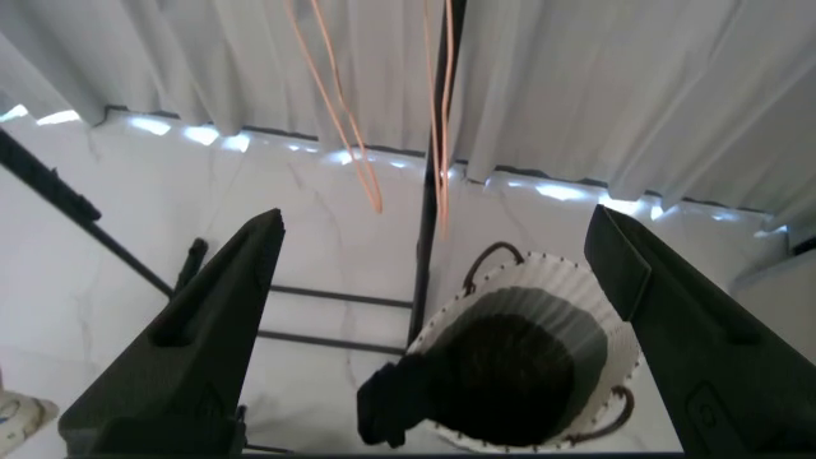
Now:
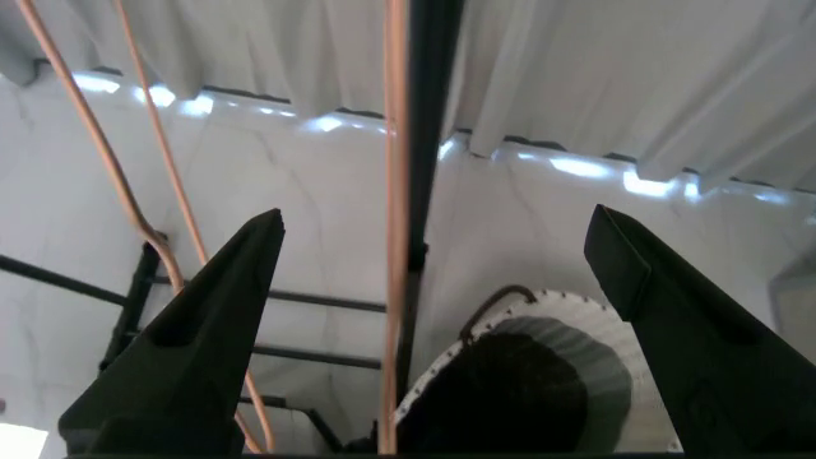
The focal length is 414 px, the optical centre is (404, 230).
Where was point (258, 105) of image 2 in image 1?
[288, 142]
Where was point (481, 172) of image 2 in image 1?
[477, 196]
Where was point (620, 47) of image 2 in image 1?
[581, 88]
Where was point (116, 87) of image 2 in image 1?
[167, 129]
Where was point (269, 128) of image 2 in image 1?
[297, 160]
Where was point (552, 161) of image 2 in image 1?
[537, 188]
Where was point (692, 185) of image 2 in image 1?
[657, 207]
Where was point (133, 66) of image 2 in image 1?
[188, 110]
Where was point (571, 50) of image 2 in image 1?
[544, 90]
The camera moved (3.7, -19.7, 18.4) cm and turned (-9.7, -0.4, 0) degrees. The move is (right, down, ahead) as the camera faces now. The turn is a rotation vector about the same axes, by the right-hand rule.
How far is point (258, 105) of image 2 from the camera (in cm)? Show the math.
Match in image 1: (288, 142)
Lens distortion: small
With the camera's turn undone = (288, 142) rotated by (9.7, 0.4, 0) degrees = (285, 66)
Disparity in y = 66 - 105 = -39 px
Pixels from centre = 66 - 230 = -164 px
Depth = (focal length × move down - pixels from centre × move ahead) / disparity = (414 × (-19.7) - (-164) × 18.4) / (-39) = (-8155.8 - (-3017.6)) / (-39) = -5138.2 / (-39) = 131.7 cm
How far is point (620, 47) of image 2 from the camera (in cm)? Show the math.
Match in image 1: (581, 88)
Lens distortion: small
With the camera's turn undone = (581, 88) rotated by (9.7, 0.4, 0) degrees = (598, 3)
Disparity in y = 3 - 47 = -44 px
Pixels from centre = 3 - 230 = -227 px
Depth = (focal length × move down - pixels from centre × move ahead) / disparity = (414 × (-19.7) - (-227) × 18.4) / (-44) = (-8155.8 - (-4176.8)) / (-44) = -3979 / (-44) = 90.4 cm
